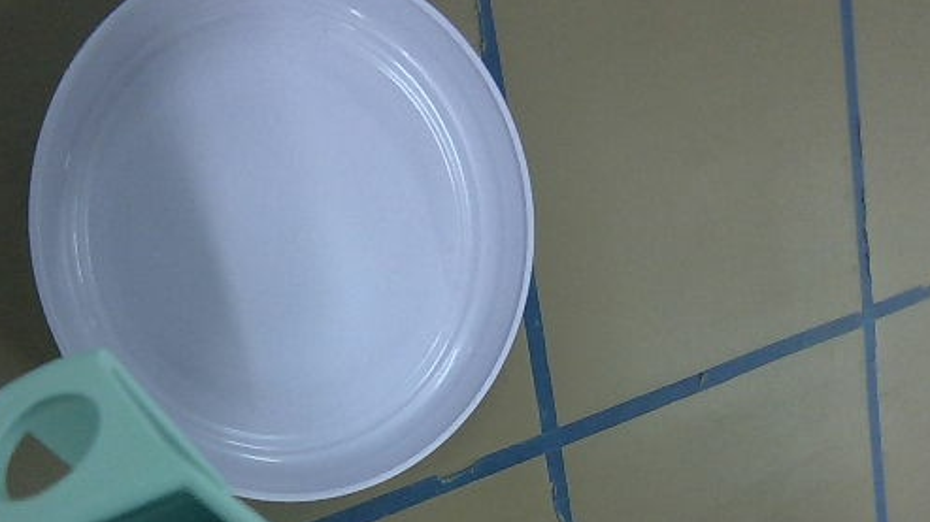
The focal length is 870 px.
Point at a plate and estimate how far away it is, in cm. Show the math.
Pixel: (282, 215)
Edges: (84, 44), (493, 380)
Size in pixels = sqrt((493 - 84)^2 + (380 - 44)^2) = 529 px
True size: about 19.9 cm
Distance = focal length * true size / size in pixels = 870 * 19.9 / 529 = 32.7 cm
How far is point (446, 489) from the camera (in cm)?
39.2
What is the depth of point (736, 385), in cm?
47.2
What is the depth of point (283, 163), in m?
0.333
